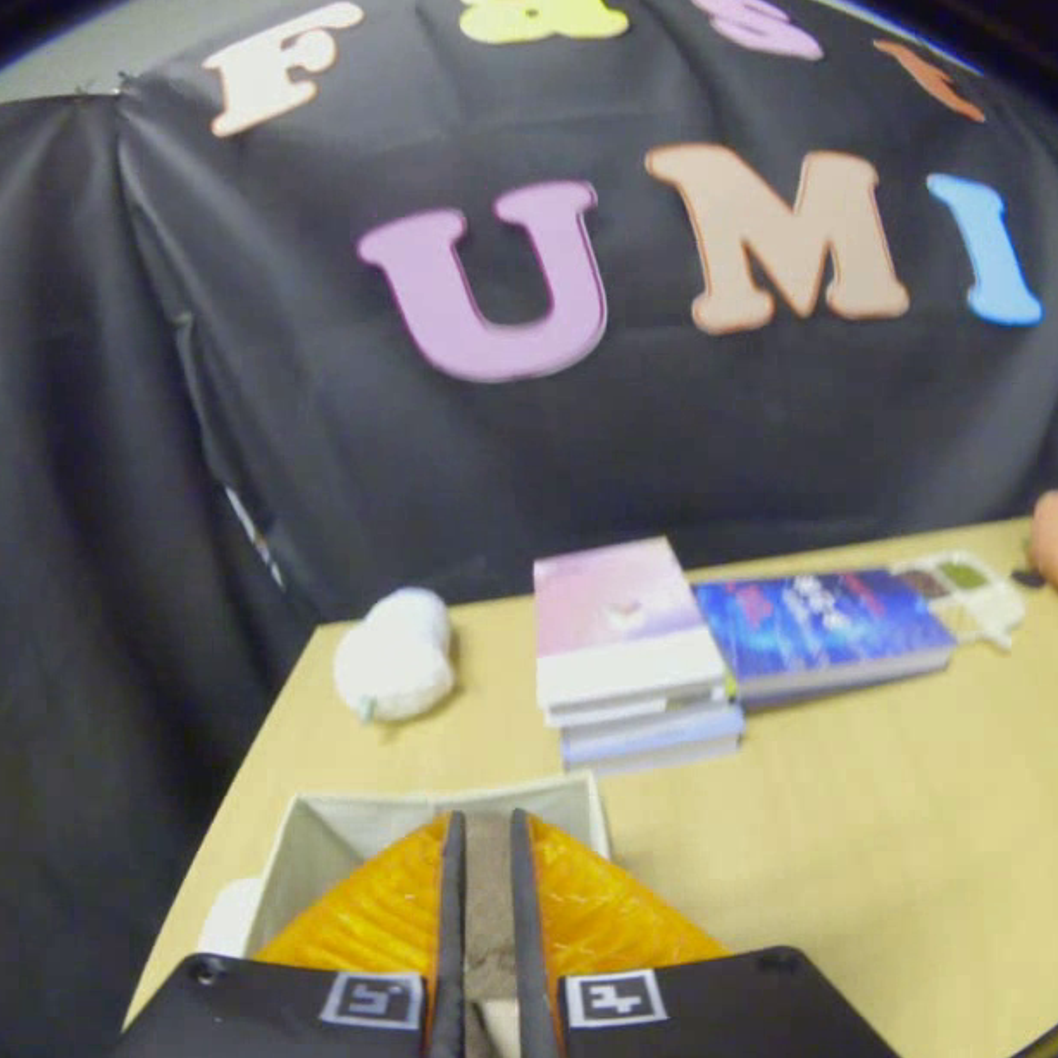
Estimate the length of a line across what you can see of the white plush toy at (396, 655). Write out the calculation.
Physical span: about 12.7 cm
Endpoints: (333, 660), (450, 651)
Span in the image = sqrt((450 - 333)^2 + (660 - 651)^2) = 117 px
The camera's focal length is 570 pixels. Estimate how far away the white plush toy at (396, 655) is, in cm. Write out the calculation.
Distance from the camera = focal length * physical span / span in the image = 570 * 12.7 / 117 = 61.9 cm
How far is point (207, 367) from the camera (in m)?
0.71
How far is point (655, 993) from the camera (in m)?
0.06
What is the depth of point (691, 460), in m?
0.73
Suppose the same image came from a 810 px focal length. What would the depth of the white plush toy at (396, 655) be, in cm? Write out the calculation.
Distance from the camera = focal length * physical span / span in the image = 810 * 12.7 / 117 = 87.9 cm
